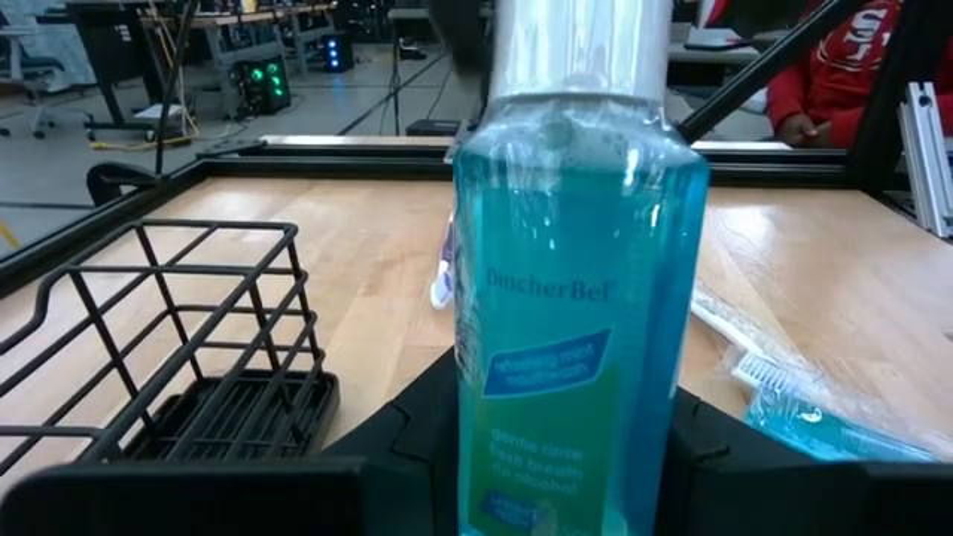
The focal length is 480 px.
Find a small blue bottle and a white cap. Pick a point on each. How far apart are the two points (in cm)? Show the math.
Small blue bottle: pixel (581, 177), depth ~ 5.5 cm
White cap: pixel (577, 45), depth ~ 5.9 cm
Offset across the image ~ 1.7 cm
Depth offset = 5.9 - 5.5 = 0.4 cm
Straight-line distance = sqrt(offset across the image**2 + depth offset**2) = sqrt(1.7**2 + 0.4**2) = 1.7 cm
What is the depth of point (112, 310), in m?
0.327
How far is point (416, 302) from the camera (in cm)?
33.2
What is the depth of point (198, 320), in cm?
31.5
